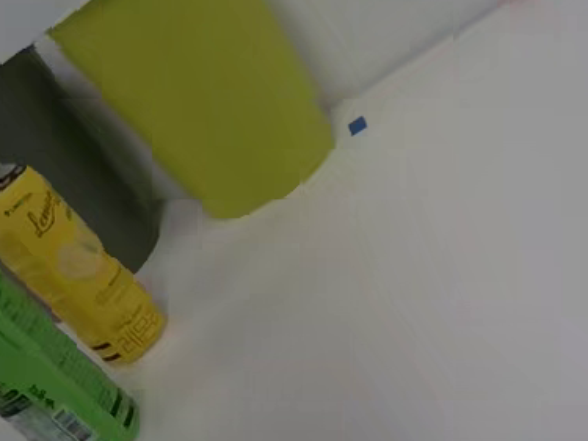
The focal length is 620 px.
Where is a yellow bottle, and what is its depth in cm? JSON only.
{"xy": [21, 217], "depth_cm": 42.8}
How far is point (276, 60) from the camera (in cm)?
55.6
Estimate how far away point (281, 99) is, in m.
0.566
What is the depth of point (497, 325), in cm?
32.5
